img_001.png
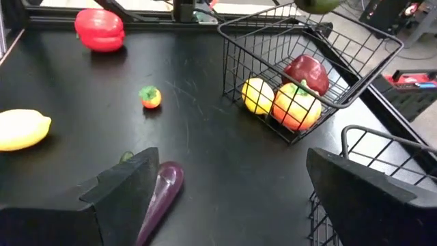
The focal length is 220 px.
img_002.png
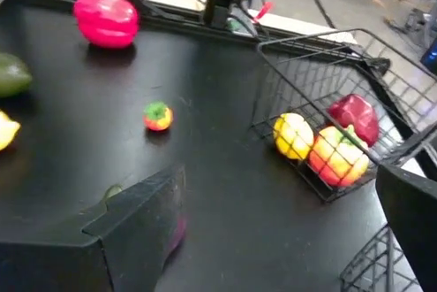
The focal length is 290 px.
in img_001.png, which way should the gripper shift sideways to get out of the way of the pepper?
Right
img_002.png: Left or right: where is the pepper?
Right
